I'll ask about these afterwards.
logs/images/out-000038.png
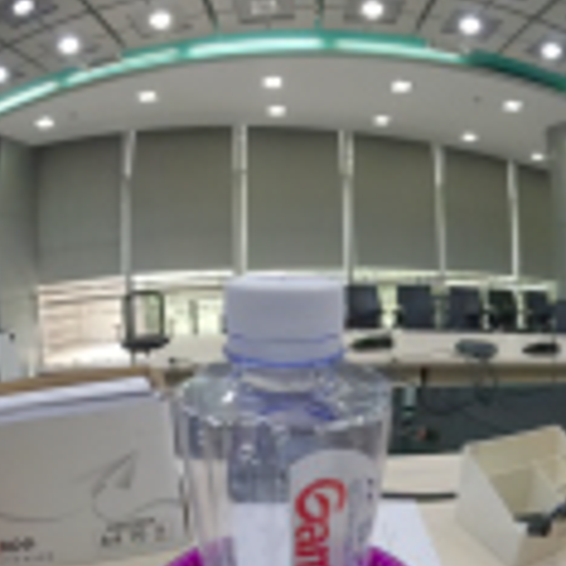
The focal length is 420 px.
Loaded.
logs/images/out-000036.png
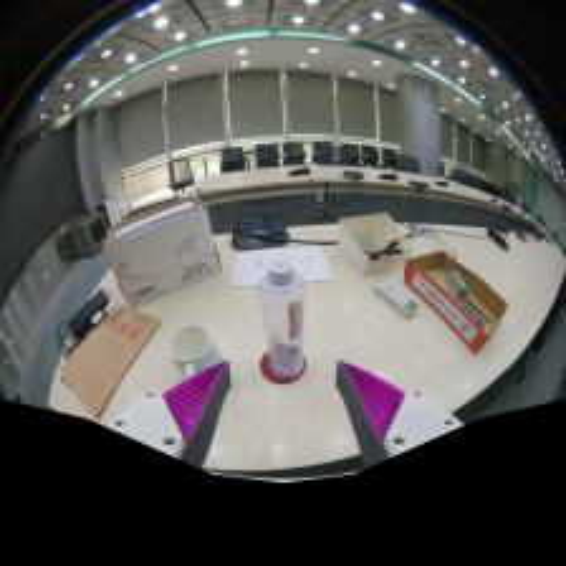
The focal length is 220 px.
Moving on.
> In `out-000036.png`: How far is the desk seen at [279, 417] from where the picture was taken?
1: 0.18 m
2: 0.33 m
2: 0.33 m
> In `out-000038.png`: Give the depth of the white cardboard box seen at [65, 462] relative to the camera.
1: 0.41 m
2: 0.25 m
1: 0.41 m
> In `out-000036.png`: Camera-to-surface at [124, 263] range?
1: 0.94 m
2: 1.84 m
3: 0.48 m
3: 0.48 m
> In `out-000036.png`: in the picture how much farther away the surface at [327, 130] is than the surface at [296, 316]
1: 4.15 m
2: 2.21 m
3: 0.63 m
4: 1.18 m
1: 4.15 m
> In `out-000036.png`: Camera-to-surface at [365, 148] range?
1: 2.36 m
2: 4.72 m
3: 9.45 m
2: 4.72 m
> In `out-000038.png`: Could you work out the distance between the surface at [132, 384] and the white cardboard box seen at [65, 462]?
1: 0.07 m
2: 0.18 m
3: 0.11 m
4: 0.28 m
2: 0.18 m
